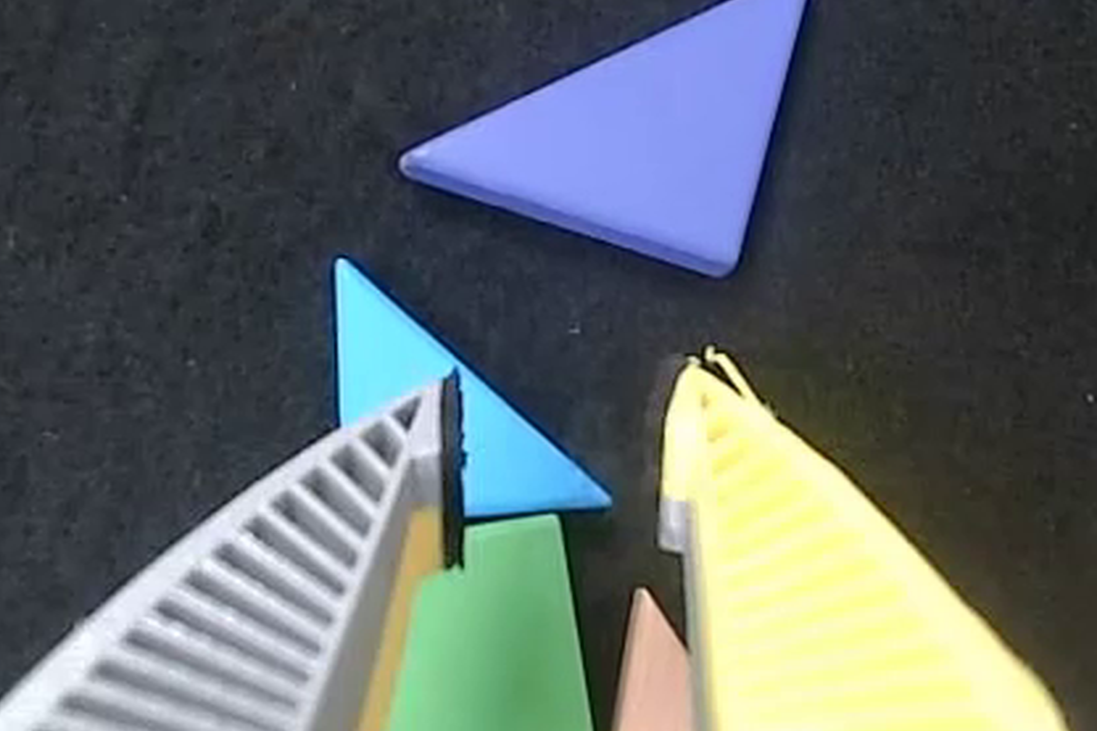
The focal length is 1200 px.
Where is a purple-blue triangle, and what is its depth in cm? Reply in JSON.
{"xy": [634, 154], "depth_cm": 16.4}
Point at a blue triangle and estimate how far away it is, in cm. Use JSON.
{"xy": [523, 473], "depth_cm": 15.1}
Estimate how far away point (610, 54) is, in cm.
17.6
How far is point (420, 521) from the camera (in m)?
0.114
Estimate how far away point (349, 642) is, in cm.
9.2
